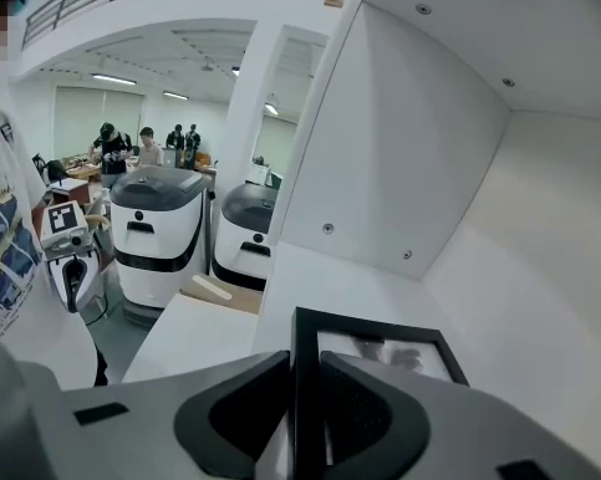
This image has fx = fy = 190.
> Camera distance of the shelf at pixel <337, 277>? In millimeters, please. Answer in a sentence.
The z-distance from the camera to the shelf at pixel <337, 277> is 212 millimeters.
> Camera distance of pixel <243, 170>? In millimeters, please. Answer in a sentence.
The z-distance from the camera to pixel <243, 170> is 1596 millimeters.
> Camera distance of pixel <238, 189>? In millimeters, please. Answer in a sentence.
The z-distance from the camera to pixel <238, 189> is 1140 millimeters.
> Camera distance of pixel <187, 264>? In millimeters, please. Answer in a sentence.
The z-distance from the camera to pixel <187, 264> is 1066 millimeters.
